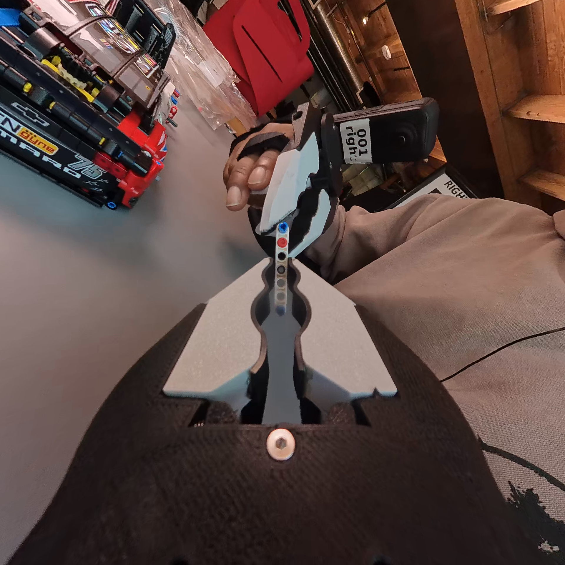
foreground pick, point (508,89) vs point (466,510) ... Point (466,510).
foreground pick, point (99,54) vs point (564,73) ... Point (99,54).
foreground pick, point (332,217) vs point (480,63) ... Point (332,217).
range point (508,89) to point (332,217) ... 4927 mm.
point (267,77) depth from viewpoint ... 823 mm.
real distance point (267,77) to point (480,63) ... 3946 mm.
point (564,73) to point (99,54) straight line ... 4716 mm.
